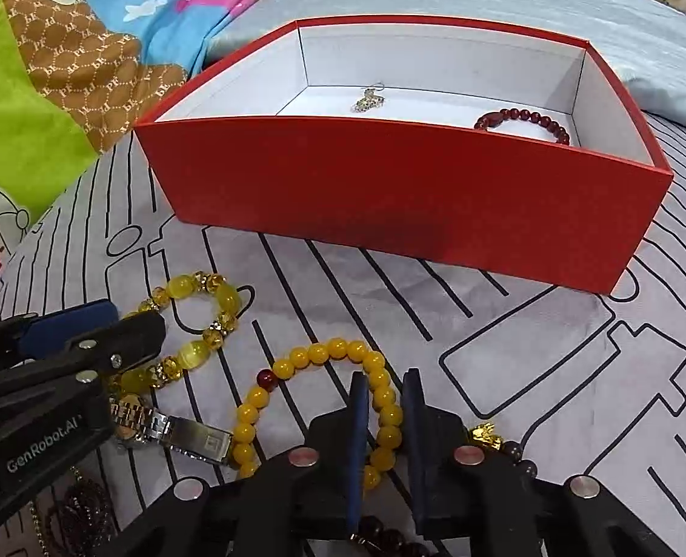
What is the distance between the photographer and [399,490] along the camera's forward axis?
0.343 ft

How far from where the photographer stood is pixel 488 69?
0.765ft

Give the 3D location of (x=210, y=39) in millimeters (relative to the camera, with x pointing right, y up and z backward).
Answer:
(-174, 297, -380)

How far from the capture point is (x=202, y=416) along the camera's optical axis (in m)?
0.131

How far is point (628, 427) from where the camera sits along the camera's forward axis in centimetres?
9.8

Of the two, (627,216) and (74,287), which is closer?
(627,216)

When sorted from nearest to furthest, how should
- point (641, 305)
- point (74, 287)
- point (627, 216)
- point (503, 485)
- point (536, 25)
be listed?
point (503, 485) → point (627, 216) → point (641, 305) → point (74, 287) → point (536, 25)

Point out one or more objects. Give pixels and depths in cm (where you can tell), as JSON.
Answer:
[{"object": "silver pendant", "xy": [370, 100], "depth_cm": 26.1}, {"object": "steel watch", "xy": [173, 427], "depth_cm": 11.9}, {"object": "dark red bracelet", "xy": [525, 125]}, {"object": "amber bracelet", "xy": [325, 355]}]

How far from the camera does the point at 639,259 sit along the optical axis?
0.460 feet

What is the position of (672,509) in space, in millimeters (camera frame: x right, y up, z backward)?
(113, -82, -73)

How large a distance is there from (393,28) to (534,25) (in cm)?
19.9

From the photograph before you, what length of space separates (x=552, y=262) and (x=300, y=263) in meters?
0.108

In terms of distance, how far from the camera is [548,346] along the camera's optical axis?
0.125 metres

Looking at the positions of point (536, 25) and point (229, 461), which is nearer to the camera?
point (229, 461)

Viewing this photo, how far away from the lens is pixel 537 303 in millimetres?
136

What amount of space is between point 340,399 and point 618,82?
0.660ft

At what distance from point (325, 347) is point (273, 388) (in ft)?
0.082

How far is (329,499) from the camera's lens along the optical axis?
0.062 metres
